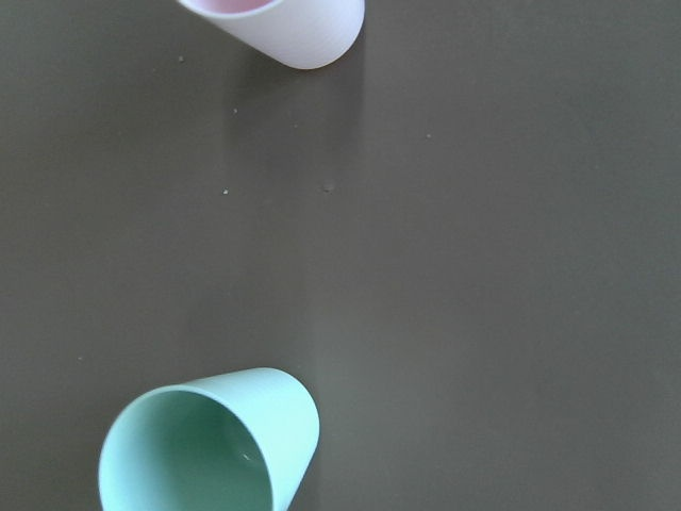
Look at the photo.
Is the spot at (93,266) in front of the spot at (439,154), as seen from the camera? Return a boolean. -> False
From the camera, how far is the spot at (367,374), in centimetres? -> In camera coordinates, the spot at (367,374) has a depth of 25.0 centimeters.
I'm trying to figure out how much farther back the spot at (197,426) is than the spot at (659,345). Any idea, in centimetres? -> The depth of the spot at (197,426) exceeds that of the spot at (659,345) by 3.4 centimeters.
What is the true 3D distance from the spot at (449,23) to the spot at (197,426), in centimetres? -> From the spot at (449,23) to the spot at (197,426) it is 23.6 centimeters.
